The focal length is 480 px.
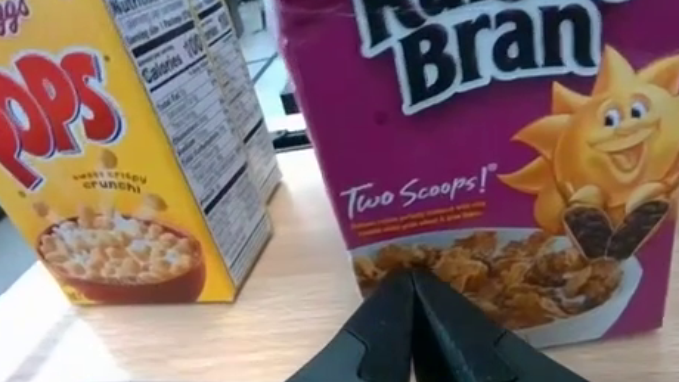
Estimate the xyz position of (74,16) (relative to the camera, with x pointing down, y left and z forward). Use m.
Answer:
(-0.044, 0.067, 0.126)

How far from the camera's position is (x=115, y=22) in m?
0.127

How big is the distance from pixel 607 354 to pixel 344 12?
10.5 centimetres

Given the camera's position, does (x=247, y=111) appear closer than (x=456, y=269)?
No

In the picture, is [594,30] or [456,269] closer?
[594,30]

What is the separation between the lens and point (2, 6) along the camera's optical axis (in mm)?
130

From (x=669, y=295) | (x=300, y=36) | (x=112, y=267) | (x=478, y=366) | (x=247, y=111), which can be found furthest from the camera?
(x=247, y=111)

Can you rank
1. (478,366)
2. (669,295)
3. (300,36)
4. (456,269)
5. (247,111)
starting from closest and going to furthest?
(478,366), (300,36), (456,269), (669,295), (247,111)

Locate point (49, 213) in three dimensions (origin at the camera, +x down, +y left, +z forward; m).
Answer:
(0.008, 0.097, 0.166)

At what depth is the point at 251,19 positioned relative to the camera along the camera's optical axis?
5679 millimetres

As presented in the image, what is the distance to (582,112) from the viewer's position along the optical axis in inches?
3.45

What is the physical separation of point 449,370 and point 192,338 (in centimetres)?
11.3

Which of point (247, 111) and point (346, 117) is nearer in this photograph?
point (346, 117)

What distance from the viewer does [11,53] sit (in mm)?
137

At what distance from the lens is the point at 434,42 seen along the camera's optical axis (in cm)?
8.4

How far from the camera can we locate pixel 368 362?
0.204 ft

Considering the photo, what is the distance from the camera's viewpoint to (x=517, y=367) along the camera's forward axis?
0.199 ft

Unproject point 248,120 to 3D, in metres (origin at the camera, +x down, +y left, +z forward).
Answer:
(-0.031, 0.039, 0.211)

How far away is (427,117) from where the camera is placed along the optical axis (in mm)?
90

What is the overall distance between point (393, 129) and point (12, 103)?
0.119 meters

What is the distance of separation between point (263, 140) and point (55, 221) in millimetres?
91

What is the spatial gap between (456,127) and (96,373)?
0.458ft

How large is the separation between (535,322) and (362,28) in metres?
0.081
